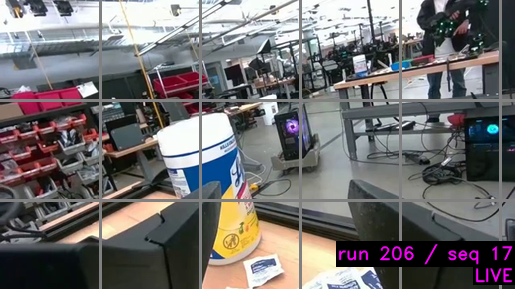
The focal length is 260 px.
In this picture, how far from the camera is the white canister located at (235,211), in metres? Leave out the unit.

0.38

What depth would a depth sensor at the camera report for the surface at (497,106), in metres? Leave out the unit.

1.68

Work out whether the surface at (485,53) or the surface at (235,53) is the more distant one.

surface at (235,53)

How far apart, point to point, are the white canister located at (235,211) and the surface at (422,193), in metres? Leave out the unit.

1.90

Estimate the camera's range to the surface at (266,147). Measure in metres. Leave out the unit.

3.71

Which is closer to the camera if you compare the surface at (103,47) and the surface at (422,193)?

surface at (422,193)

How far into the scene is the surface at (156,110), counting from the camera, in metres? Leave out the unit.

2.95

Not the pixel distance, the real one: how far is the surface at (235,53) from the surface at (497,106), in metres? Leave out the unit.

4.06

